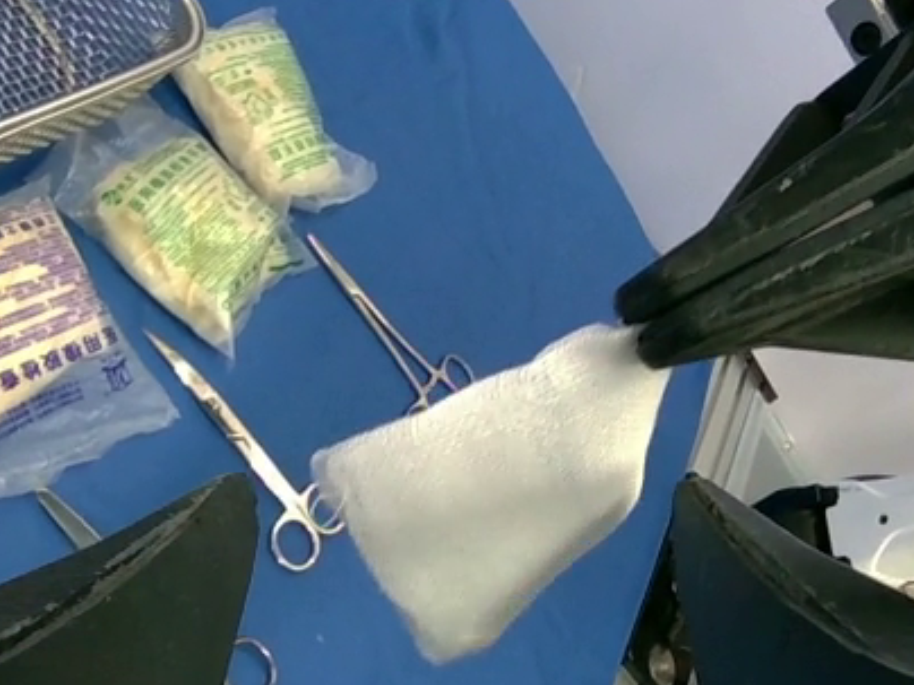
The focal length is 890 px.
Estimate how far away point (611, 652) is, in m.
0.581
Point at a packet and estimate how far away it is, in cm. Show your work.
Position in the image: (245, 87)
Edge pixels: (215, 31), (327, 206)
Apparent size = √((327 − 215)² + (206 − 31)²) = 208 px
Physical size ≈ 10.4 cm
Distance from the camera = focal length × physical size ÷ apparent size = 890 × 10.4 ÷ 208 = 44.5 cm
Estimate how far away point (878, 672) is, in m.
0.072
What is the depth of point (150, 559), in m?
0.105
